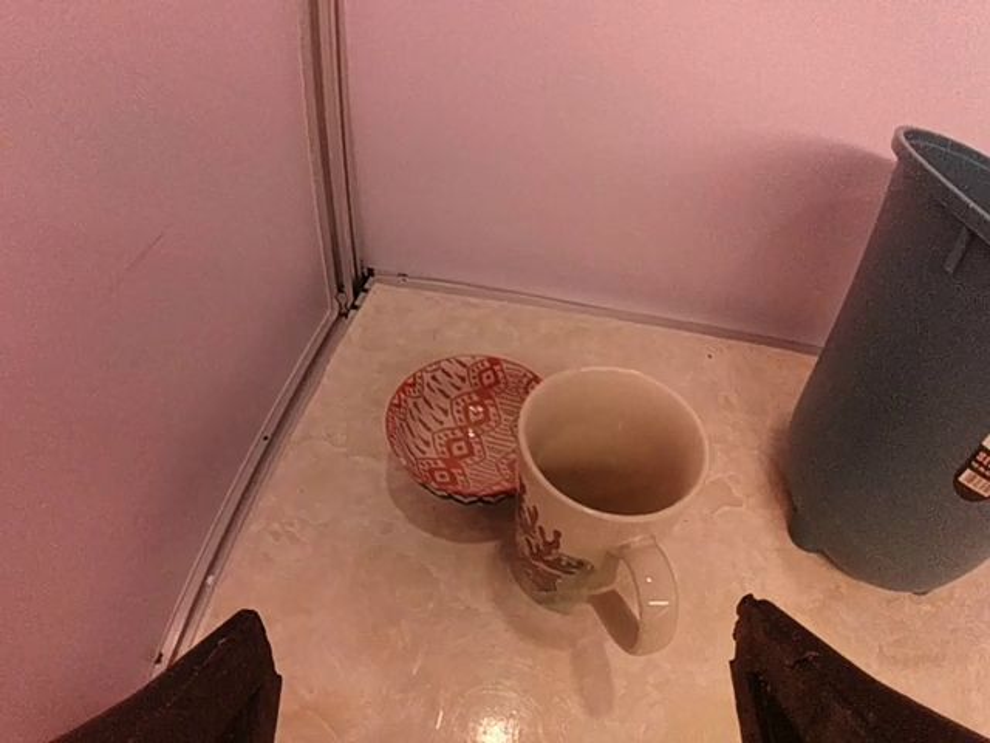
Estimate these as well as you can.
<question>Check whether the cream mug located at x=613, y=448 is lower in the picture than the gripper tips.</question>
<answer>no</answer>
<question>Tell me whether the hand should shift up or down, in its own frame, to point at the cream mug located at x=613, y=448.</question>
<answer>down</answer>
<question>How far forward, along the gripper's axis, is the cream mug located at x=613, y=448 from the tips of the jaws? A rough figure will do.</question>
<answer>19cm</answer>
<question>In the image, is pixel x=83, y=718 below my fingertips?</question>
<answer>yes</answer>
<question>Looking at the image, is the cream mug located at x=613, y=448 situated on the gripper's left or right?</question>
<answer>right</answer>
